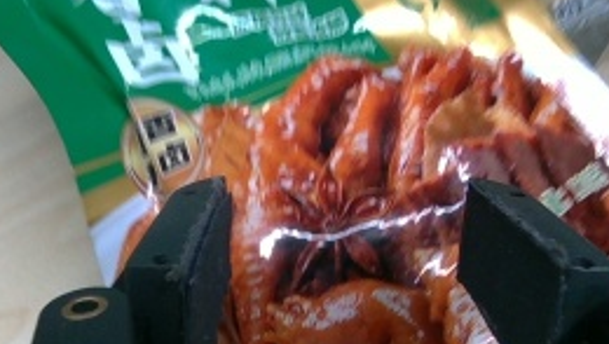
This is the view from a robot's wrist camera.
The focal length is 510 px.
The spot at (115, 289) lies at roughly 0.07 meters from the camera.
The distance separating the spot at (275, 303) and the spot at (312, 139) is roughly 0.04 meters.
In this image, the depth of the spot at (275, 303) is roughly 0.11 meters.
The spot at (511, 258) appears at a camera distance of 0.08 meters.
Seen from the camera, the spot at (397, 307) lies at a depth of 0.12 meters.
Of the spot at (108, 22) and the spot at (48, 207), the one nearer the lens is the spot at (108, 22).
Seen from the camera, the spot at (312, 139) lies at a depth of 0.13 meters.
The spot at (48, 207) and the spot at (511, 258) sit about 0.14 meters from each other.
